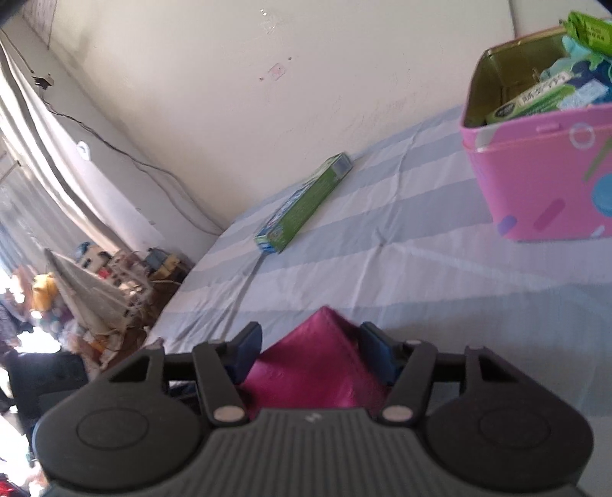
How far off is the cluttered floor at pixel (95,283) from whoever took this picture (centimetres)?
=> 71.0 centimetres
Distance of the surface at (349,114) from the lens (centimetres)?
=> 44.0 centimetres
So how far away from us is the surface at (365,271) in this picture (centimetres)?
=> 21.0 centimetres
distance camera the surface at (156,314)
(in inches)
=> 29.2 inches
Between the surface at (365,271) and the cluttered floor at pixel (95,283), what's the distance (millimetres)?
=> 885 millimetres
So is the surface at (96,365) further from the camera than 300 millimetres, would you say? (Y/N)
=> Y
